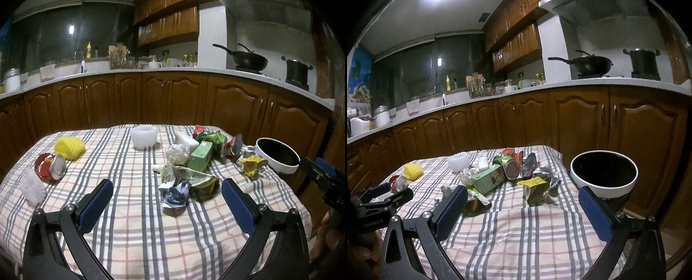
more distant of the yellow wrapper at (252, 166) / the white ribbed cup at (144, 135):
The white ribbed cup.
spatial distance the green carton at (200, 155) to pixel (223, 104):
70.9 cm.
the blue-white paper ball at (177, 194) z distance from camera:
20.4 cm.
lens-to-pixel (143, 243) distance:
14.8 cm.
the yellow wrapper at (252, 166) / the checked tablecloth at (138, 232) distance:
27.3 cm.
